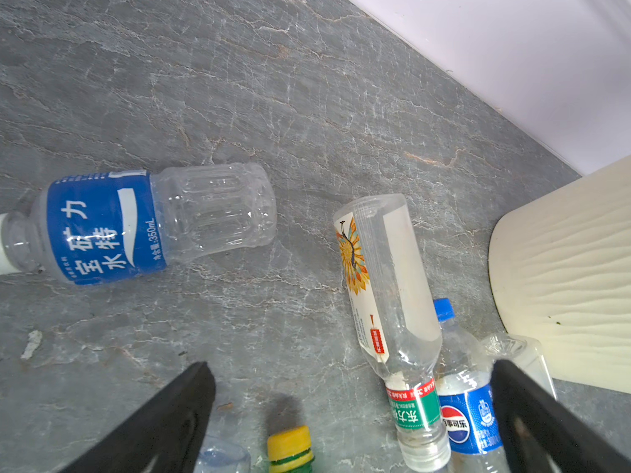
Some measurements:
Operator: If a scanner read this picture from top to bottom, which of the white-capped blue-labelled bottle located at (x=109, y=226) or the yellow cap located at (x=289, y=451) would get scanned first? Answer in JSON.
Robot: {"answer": "the white-capped blue-labelled bottle"}
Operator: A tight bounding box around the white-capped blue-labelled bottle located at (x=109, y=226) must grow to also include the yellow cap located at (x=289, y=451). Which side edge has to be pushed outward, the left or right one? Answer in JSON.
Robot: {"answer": "right"}
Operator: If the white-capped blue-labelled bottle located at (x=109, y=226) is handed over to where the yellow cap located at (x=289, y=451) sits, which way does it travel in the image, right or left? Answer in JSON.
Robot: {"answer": "right"}
